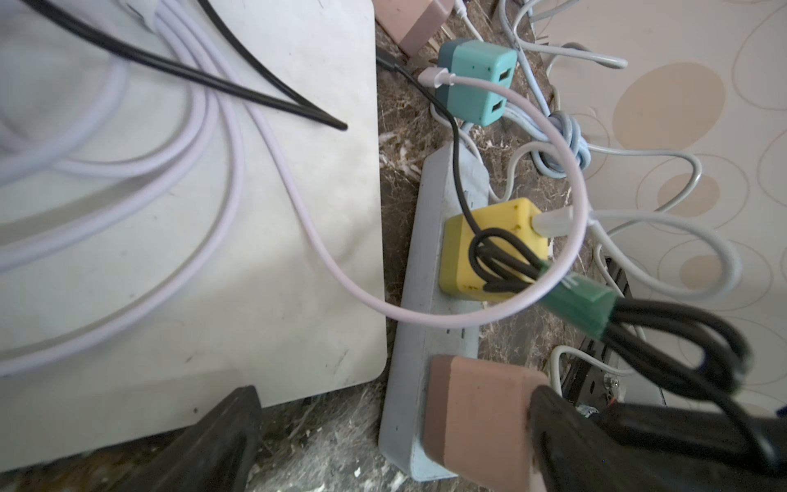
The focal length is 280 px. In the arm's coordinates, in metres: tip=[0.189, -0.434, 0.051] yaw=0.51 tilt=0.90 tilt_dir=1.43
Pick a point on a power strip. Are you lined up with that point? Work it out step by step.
Power strip: at (422, 342)
Going straight down, the gripper lands at: (343, 381)
Error right in the picture ≈ 0.036 m
Error up in the picture ≈ 0.014 m
Picture right, in the arm's axes = (cos(yaw), sin(yaw)) = (cos(0.51), sin(0.51)) = (0.873, 0.488)
Picture up, in the arm's axes = (-sin(yaw), cos(yaw)) = (-0.488, 0.873)
Move = error right × picture right + error up × picture up = 0.036 × (0.873, 0.488) + 0.014 × (-0.488, 0.873) = (0.025, 0.030) m
New position = tip + move = (0.189, -0.434) + (0.025, 0.030) = (0.214, -0.404) m
Distance to move = √(0.025² + 0.030²) = 0.039 m
Lined up (within 0.02 m)? 0.039 ≥ 0.02, so no
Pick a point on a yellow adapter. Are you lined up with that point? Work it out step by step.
Yellow adapter: at (509, 216)
Going straight down, the gripper lands at: (343, 381)
Error right in the picture ≈ 0.054 m
Error up in the picture ≈ 0.067 m
Picture right, in the arm's axes = (cos(yaw), sin(yaw)) = (cos(0.51), sin(0.51)) = (0.873, 0.488)
Picture up, in the arm's axes = (-sin(yaw), cos(yaw)) = (-0.488, 0.873)
Move = error right × picture right + error up × picture up = 0.054 × (0.873, 0.488) + 0.067 × (-0.488, 0.873) = (0.014, 0.085) m
New position = tip + move = (0.189, -0.434) + (0.014, 0.085) = (0.203, -0.349) m
Distance to move = √(0.014² + 0.085²) = 0.086 m
Lined up (within 0.02 m)? 0.086 ≥ 0.02, so no
